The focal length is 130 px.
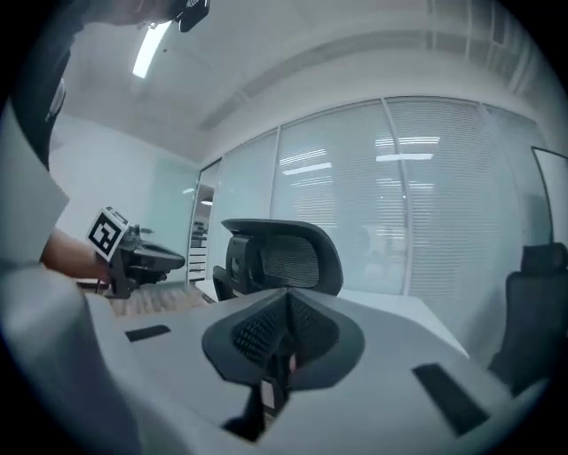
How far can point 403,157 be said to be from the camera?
69.6cm

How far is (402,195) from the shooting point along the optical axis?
0.71 meters

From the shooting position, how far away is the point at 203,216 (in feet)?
7.56

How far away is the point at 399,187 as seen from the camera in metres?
0.72

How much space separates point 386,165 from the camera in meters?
0.77

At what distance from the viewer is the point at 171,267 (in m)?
0.26
